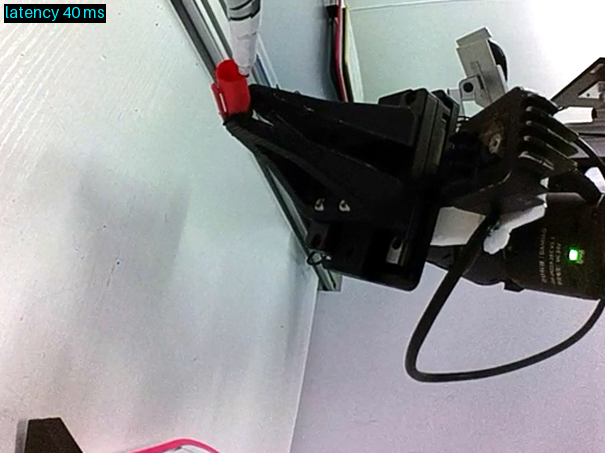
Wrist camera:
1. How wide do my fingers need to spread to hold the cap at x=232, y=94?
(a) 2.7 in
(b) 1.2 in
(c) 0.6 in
c
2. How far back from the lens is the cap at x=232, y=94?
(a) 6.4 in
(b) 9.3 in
a
